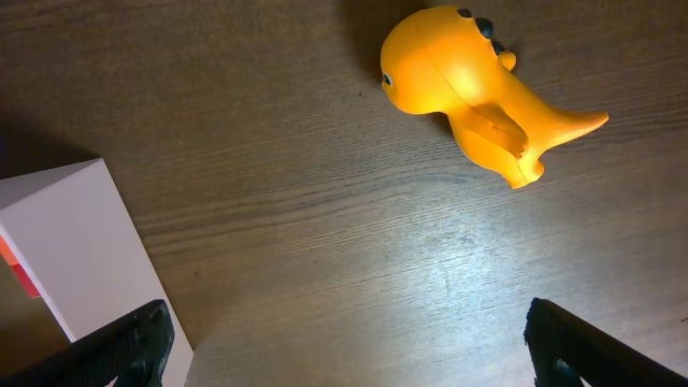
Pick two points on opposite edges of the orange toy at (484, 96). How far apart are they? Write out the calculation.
Real size: about 12.6 cm
Endpoints: (396, 27), (549, 147)
Size in the image = sqrt((549 - 396)^2 + (147 - 27)^2) = 194 px
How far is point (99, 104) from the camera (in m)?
0.23
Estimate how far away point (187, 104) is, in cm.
24.3
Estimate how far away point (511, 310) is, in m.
0.35
